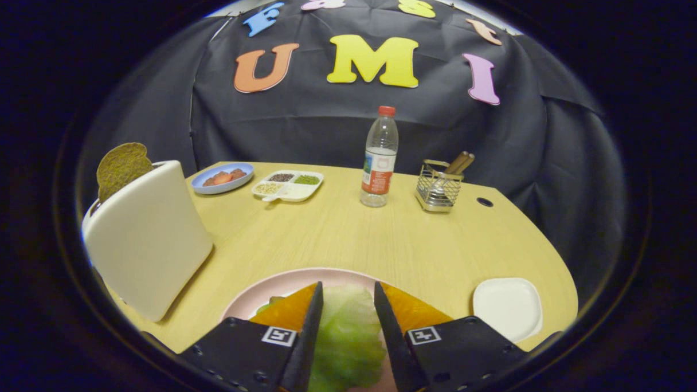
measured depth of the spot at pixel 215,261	21.0 centimeters
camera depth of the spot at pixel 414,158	71.2 centimeters
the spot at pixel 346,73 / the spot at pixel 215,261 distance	79.8 centimeters
